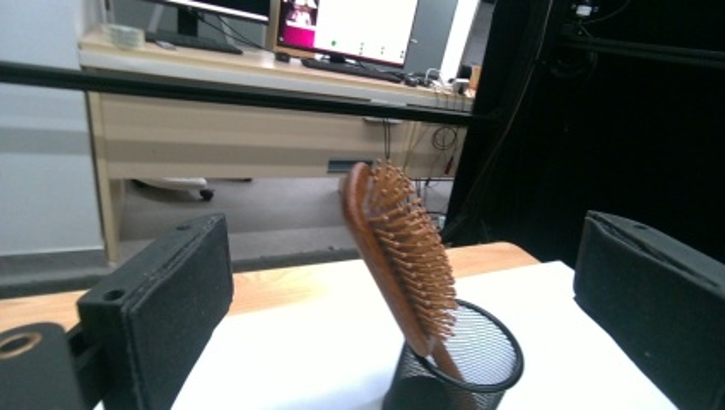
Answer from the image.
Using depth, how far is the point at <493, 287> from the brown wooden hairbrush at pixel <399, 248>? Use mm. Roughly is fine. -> About 363 mm.
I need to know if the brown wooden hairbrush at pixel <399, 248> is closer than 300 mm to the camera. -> Yes.
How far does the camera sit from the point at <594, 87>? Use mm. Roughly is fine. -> About 1308 mm.
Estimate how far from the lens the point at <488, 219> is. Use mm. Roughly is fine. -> About 1562 mm.
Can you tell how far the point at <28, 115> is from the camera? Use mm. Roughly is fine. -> About 1026 mm.
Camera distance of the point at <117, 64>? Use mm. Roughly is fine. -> About 1045 mm.
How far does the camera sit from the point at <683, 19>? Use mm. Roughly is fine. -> About 1037 mm.
